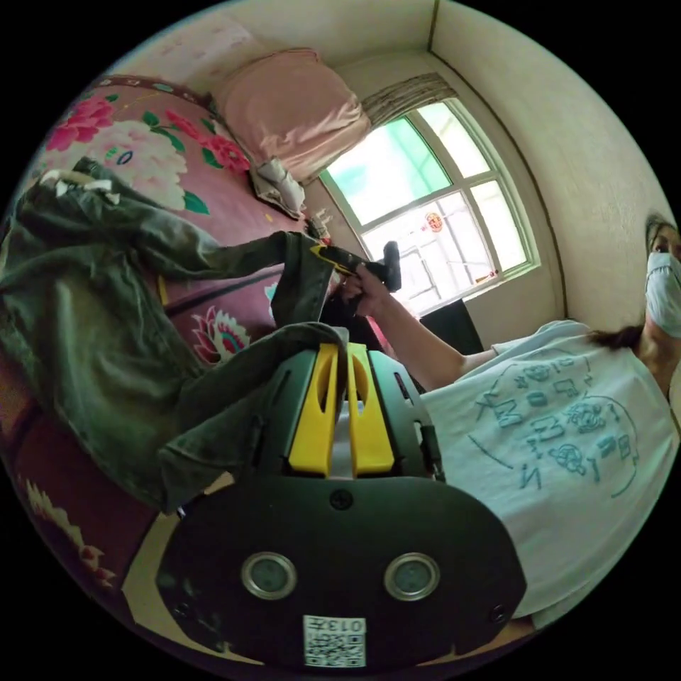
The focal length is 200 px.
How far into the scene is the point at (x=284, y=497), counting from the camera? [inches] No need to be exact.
Estimated at 2 inches.

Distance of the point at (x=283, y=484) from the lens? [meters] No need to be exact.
Approximately 0.05 meters.

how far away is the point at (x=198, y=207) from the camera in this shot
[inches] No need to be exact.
I'd say 21 inches.

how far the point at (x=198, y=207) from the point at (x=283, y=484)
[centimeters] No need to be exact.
Around 92 centimeters, point to point.

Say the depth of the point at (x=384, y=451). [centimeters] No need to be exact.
Estimated at 7 centimeters.

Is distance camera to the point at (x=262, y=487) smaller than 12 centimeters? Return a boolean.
true

